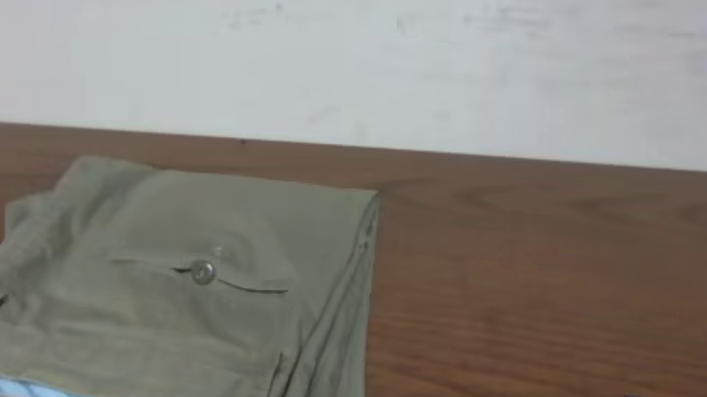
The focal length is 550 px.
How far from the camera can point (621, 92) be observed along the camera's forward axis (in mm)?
559

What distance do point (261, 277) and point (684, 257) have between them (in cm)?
34.0

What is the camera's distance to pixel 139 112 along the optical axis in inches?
24.44

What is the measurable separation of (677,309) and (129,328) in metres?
0.37

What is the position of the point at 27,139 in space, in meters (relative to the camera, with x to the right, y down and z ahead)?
(-0.360, -0.064, 0.605)

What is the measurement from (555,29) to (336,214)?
0.944ft

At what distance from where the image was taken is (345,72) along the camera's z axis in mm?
574

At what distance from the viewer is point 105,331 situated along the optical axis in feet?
1.02

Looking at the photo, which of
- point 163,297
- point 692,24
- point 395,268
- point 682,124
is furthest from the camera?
point 682,124

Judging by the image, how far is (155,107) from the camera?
24.21 inches

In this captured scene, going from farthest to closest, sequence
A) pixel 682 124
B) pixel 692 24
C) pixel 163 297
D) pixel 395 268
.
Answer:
pixel 682 124, pixel 692 24, pixel 395 268, pixel 163 297

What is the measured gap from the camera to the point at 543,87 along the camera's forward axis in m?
0.56

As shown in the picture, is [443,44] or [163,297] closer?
[163,297]

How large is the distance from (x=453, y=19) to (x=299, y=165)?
0.680 ft

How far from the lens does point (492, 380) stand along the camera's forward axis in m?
0.32

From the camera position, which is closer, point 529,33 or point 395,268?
point 395,268

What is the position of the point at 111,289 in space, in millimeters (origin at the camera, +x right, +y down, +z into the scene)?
(-153, 57, 341)

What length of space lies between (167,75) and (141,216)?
0.751ft

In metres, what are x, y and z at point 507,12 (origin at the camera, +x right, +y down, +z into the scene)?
(0.146, -0.175, 0.534)

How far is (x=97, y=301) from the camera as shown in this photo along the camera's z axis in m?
0.33

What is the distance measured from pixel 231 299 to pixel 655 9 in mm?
464

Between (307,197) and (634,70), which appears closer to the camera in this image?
(307,197)

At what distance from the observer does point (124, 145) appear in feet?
1.98
